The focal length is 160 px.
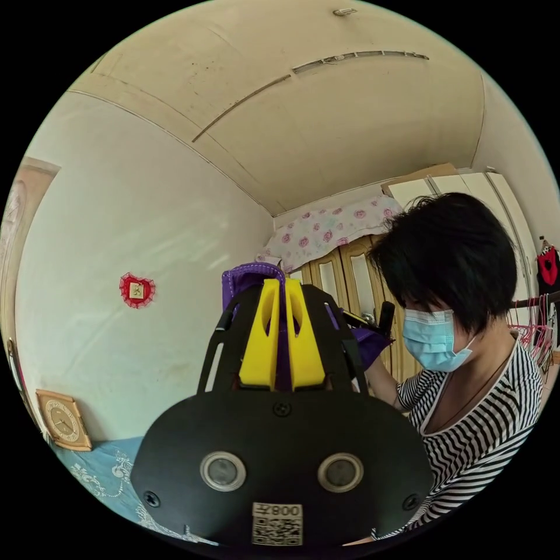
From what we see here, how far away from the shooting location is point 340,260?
1.474 m

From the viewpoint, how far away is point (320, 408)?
0.154 feet

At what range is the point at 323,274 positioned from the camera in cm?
158.0

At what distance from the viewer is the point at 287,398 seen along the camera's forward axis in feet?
0.166

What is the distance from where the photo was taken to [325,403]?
48 millimetres

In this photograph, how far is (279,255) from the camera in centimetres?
180.2
